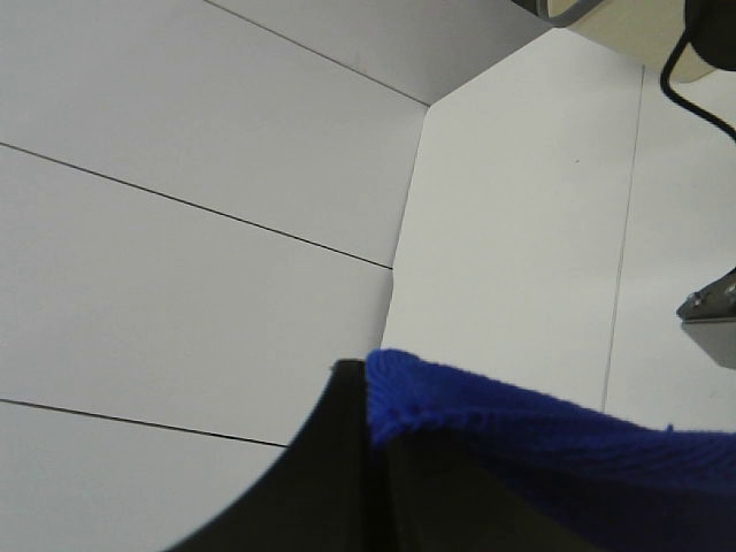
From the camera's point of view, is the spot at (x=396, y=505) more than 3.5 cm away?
yes
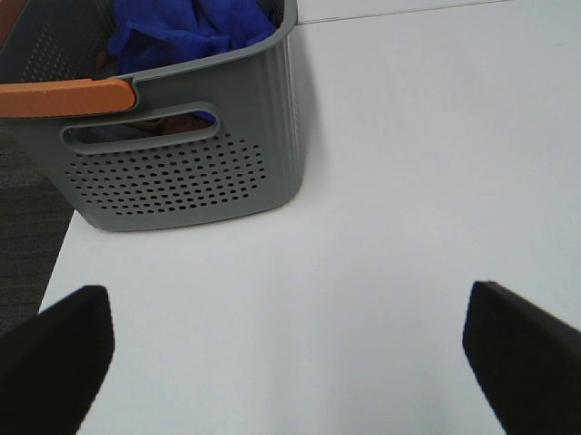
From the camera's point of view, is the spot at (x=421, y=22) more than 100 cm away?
no
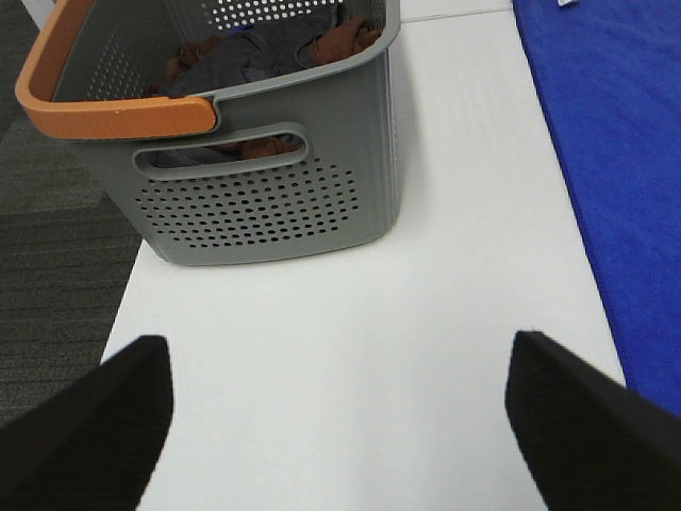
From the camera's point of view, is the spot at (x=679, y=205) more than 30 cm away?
yes
